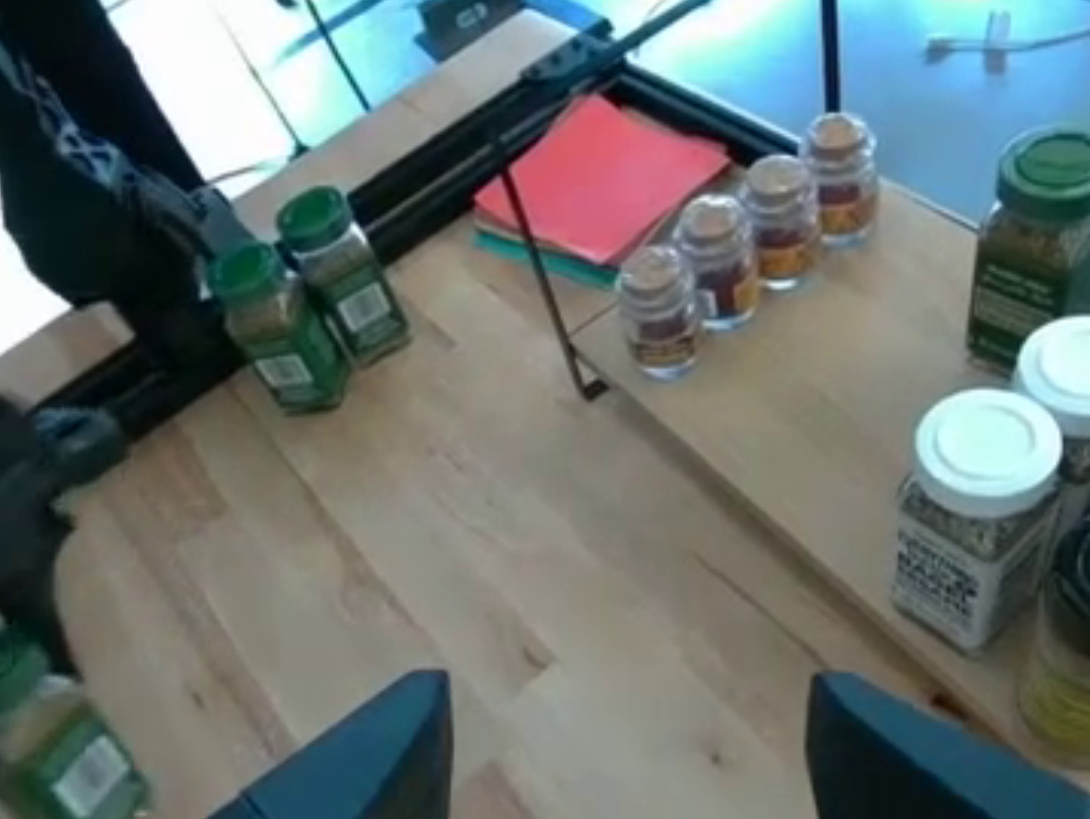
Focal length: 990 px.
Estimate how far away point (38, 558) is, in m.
0.37
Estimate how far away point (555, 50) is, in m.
0.77
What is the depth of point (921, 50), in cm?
199.5
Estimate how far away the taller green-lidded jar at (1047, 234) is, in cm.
40.9
